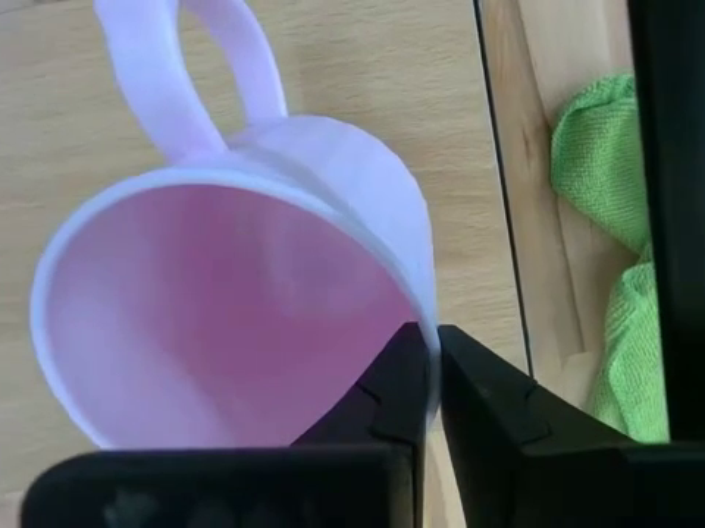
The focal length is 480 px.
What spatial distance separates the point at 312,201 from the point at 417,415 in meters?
0.040

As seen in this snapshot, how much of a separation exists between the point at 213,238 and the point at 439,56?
106 millimetres

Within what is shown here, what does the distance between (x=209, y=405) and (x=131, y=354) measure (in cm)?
2.4

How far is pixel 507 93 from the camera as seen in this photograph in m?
0.214

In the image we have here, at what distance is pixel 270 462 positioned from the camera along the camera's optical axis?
0.035 m

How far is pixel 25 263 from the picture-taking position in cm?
21.0

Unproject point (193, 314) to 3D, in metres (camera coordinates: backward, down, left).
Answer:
(-0.135, 0.014, 0.043)

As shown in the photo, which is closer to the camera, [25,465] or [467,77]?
[467,77]

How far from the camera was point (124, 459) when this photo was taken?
35 millimetres

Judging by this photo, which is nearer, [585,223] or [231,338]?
[231,338]

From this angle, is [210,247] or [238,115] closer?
[210,247]

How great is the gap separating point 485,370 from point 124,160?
0.561 ft

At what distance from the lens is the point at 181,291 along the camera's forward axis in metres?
0.132

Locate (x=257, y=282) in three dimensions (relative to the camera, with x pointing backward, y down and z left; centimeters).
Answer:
(-15.0, 0.6, 2.9)

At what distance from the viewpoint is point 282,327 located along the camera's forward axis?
0.151 metres

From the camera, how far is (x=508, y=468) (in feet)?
0.207

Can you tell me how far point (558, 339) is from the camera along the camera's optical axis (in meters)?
0.231
